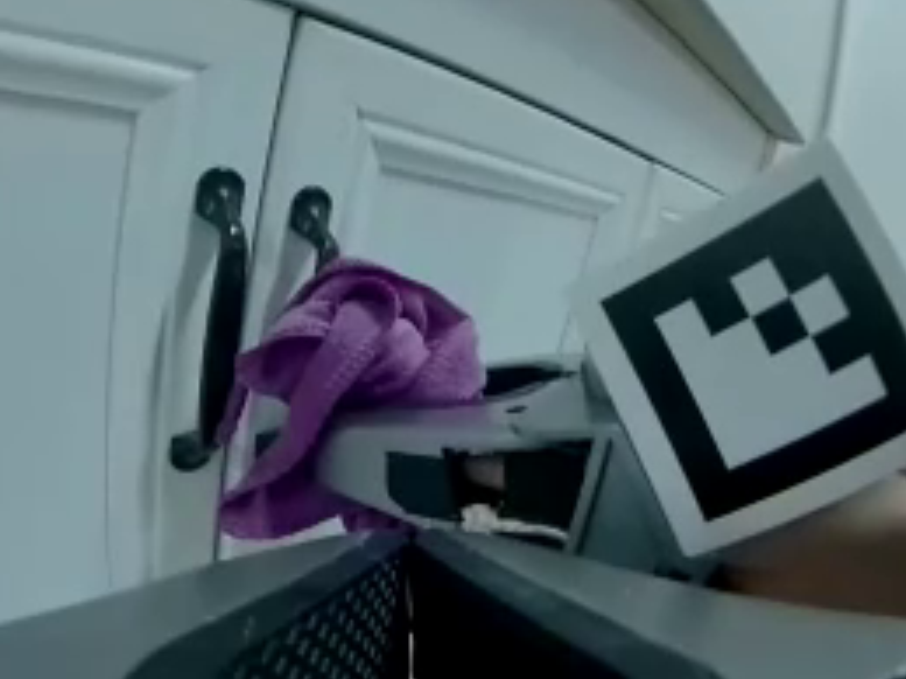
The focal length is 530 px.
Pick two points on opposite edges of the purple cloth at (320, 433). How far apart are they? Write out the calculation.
True span: about 11.1 cm
Edges: (253, 537), (418, 285)
Apparent span = sqrt((418 - 253)^2 + (537 - 285)^2) = 301 px
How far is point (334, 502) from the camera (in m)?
0.18
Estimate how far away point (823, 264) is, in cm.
8.3
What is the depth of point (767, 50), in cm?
37.1
